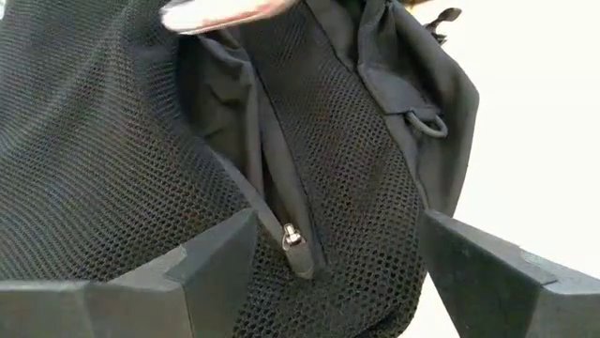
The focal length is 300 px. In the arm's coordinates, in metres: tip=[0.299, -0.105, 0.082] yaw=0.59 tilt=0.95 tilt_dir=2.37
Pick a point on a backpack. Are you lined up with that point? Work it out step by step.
Backpack: at (292, 116)
Going straight down, the gripper lands at: (346, 254)
Offset right in the picture ≈ -0.023 m
Offset up in the picture ≈ 0.078 m
Picture right, in the arm's axes = (cos(yaw), sin(yaw)) = (cos(0.59), sin(0.59)) = (0.831, 0.556)
Picture up, in the arm's axes = (-sin(yaw), cos(yaw)) = (-0.556, 0.831)
Move = offset right * picture right + offset up * picture up = -0.023 * (0.831, 0.556) + 0.078 * (-0.556, 0.831) = (-0.062, 0.052) m
Goal = tip + move = (0.299, -0.105) + (-0.062, 0.052) = (0.237, -0.053) m
Distance to move = sqrt((-0.062)^2 + 0.052^2) = 0.081 m
Lined up (within 0.02 m)? 0.081 >= 0.02, so no
